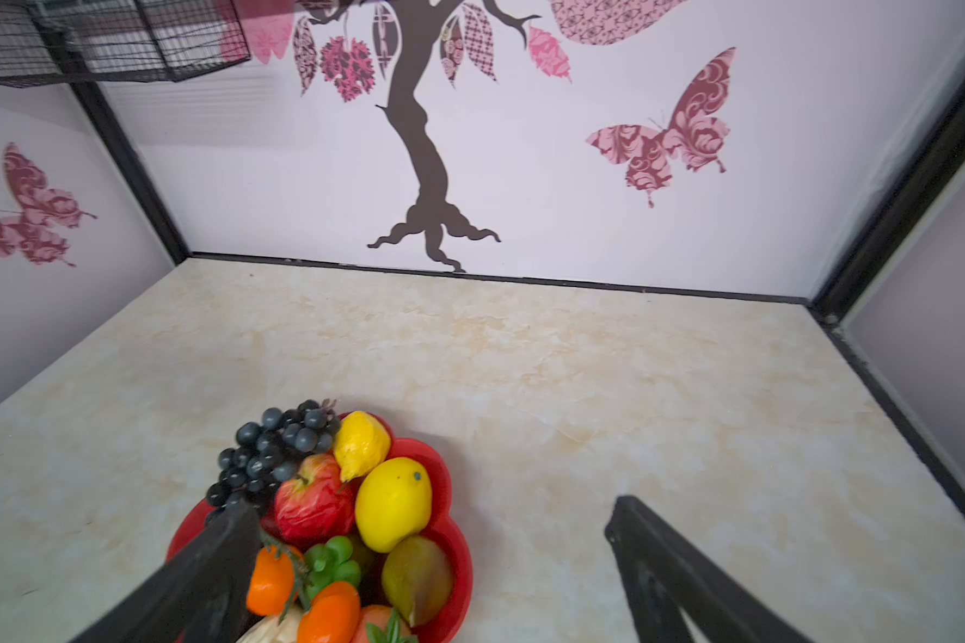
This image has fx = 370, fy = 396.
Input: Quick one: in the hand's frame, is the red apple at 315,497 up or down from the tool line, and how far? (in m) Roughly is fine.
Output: down: 0.19 m
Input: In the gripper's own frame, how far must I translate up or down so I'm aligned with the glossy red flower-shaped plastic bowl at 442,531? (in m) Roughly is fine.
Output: down: 0.20 m
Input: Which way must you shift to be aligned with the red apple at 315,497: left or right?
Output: left
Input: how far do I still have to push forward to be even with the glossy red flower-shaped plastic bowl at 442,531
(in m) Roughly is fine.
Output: ~0.14 m
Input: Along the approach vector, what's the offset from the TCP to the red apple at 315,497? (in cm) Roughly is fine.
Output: ~16 cm
